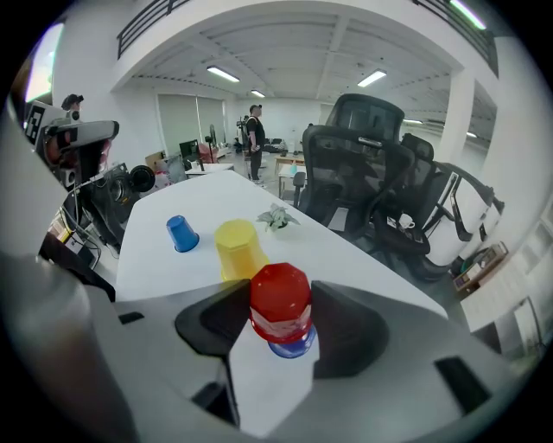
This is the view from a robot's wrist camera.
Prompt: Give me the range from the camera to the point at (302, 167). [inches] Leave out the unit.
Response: 66.4

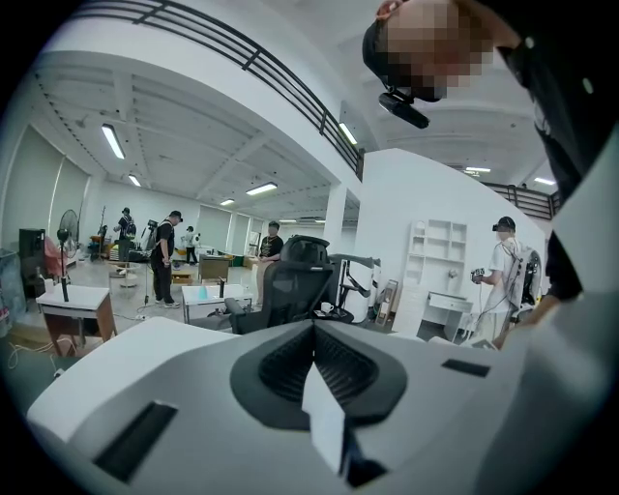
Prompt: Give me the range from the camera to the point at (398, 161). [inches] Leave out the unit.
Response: 100.7

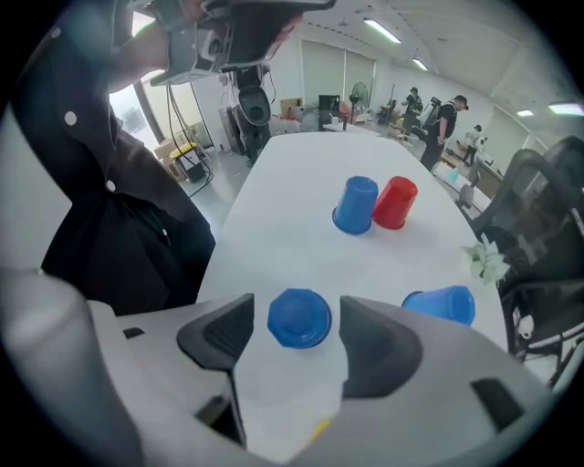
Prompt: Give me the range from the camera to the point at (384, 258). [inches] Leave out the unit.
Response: 7.6

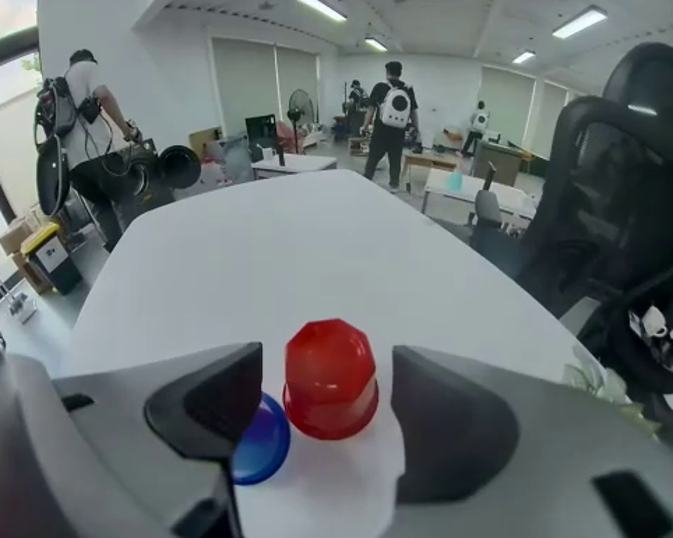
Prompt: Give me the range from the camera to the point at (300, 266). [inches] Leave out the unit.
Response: 10.8

